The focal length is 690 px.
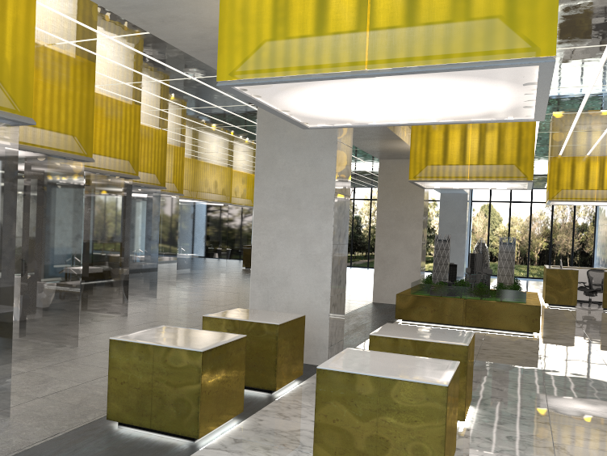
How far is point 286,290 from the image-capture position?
46.5ft

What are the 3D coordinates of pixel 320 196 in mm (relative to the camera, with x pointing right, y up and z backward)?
(299, 602, -14007)

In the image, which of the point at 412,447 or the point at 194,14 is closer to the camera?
the point at 412,447

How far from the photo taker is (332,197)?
45.8 ft

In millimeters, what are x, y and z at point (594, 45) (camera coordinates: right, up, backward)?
(4705, 3056, -13455)

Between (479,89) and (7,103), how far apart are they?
17.4 feet

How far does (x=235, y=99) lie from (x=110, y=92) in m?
3.25

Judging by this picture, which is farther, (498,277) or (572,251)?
(572,251)

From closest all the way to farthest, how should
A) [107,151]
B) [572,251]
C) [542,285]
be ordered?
1. [107,151]
2. [542,285]
3. [572,251]

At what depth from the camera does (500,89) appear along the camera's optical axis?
7.95m

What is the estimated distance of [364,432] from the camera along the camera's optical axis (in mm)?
7604

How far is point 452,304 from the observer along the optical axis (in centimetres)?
2147

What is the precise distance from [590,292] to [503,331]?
1190cm

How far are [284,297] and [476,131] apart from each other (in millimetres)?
9386

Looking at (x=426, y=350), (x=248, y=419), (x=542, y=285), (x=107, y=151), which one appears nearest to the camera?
(x=248, y=419)

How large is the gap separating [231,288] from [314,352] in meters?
16.1

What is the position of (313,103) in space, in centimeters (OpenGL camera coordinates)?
(10, 150, -872)

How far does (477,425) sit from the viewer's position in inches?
416

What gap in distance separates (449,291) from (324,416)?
14.6 meters

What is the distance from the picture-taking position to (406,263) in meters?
27.4

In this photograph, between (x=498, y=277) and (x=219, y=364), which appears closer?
(x=219, y=364)

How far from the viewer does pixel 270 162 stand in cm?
1428

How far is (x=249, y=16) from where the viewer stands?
290 inches
